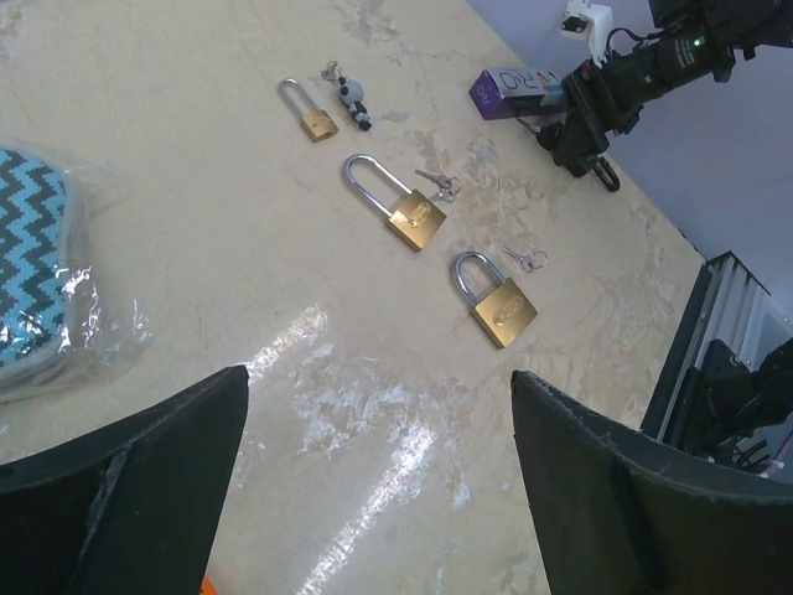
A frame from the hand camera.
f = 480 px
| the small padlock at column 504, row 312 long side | 100 mm |
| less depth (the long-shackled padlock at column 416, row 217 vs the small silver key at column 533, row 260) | the long-shackled padlock |
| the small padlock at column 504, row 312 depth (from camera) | 492 mm |
